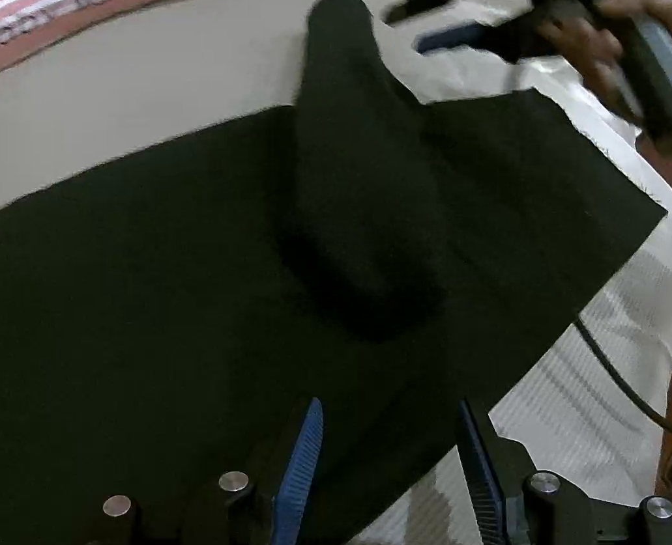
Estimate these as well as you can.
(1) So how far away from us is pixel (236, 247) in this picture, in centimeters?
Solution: The depth is 20cm.
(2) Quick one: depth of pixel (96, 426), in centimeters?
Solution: 14cm from the camera.
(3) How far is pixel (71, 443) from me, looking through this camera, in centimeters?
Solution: Depth: 13cm.
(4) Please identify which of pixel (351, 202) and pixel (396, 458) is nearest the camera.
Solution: pixel (396, 458)
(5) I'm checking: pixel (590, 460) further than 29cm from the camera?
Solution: No.
